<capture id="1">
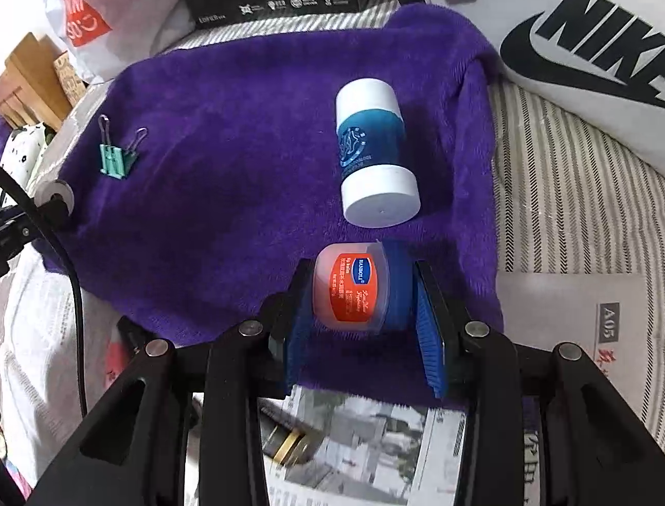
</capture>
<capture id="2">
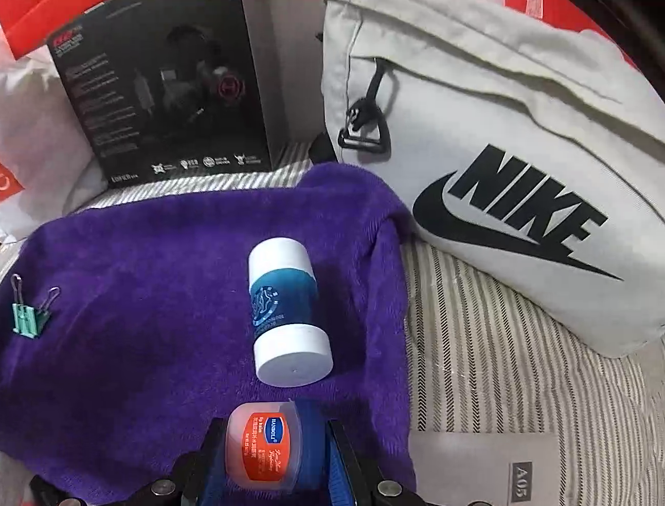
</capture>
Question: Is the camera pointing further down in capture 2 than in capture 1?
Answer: No.

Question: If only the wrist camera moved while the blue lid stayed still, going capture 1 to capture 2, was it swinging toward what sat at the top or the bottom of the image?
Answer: The top.

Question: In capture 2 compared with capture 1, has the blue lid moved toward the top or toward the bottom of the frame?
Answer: Toward the bottom.

